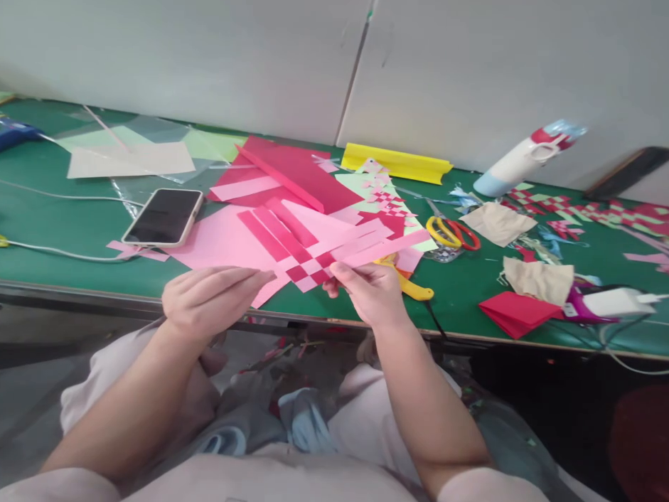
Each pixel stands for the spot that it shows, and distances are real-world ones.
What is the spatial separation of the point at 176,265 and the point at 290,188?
0.284 meters

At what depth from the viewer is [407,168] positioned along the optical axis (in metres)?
0.558

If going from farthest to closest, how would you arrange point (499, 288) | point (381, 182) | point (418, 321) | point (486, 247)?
point (381, 182) > point (486, 247) > point (499, 288) > point (418, 321)

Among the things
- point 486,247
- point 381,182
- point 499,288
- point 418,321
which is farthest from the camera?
point 381,182

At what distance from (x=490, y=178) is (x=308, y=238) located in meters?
0.548

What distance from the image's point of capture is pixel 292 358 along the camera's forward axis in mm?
881

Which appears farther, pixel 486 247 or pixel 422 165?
pixel 422 165

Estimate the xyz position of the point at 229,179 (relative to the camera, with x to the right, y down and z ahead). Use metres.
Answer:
(-0.215, -0.192, 0.449)

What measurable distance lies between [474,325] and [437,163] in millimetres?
484

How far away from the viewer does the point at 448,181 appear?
0.610 meters

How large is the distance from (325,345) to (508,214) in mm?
841

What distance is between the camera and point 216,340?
0.652m

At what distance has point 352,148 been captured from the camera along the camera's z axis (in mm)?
552

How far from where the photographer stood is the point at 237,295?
0.190m

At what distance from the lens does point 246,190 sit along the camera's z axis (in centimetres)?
43.7

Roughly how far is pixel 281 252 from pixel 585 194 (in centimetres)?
88.1

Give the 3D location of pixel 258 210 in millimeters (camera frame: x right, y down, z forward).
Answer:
(-91, -63, 265)

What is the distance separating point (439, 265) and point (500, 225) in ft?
0.734

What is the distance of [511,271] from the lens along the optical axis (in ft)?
1.451

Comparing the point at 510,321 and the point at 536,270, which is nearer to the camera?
the point at 510,321

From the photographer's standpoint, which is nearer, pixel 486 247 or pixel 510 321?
pixel 510 321

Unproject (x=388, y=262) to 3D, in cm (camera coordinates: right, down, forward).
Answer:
(8.5, 2.4, 37.5)

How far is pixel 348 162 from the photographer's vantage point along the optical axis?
551mm
